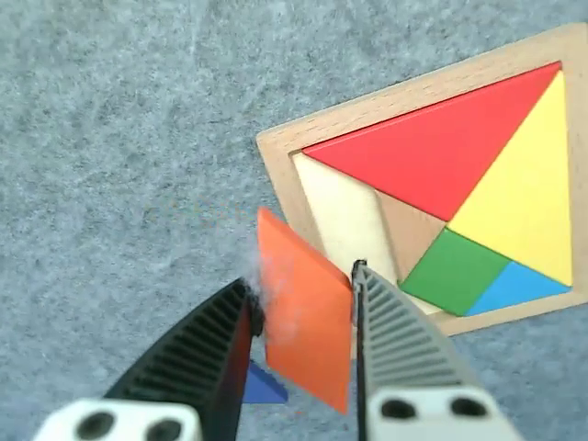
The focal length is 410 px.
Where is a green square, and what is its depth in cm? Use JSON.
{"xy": [456, 270], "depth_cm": 18.0}
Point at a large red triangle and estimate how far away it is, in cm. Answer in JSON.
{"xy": [425, 156], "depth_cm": 15.8}
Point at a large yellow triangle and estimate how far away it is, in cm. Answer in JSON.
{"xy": [515, 213], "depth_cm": 16.8}
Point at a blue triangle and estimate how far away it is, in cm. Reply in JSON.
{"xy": [517, 285], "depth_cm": 18.3}
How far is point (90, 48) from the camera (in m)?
0.15
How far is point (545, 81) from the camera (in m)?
0.14
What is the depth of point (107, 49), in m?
0.15
